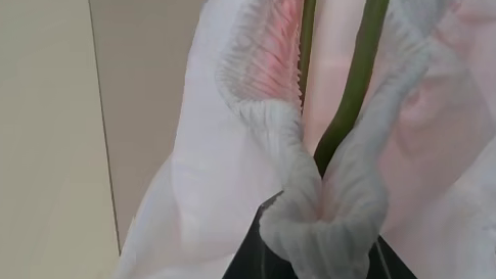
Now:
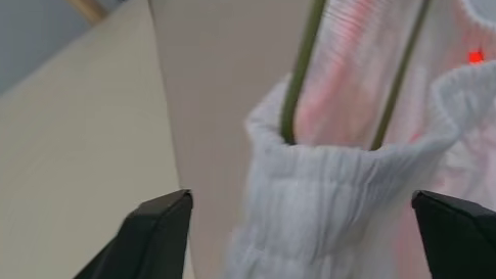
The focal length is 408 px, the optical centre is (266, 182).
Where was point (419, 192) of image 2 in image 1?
on the gripper
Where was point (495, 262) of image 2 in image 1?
on the gripper
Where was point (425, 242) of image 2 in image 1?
on the gripper
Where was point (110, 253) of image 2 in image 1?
on the gripper
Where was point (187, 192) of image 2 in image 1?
on the gripper
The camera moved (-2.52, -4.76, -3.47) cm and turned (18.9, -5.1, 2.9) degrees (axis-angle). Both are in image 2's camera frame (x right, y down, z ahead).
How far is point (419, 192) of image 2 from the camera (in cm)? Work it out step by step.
Same point in image 1: it moves with the camera, so can't triangulate
Estimated depth ≈ 10.4 cm
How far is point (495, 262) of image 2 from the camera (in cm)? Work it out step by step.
Same point in image 1: it moves with the camera, so can't triangulate
Estimated depth ≈ 7.3 cm
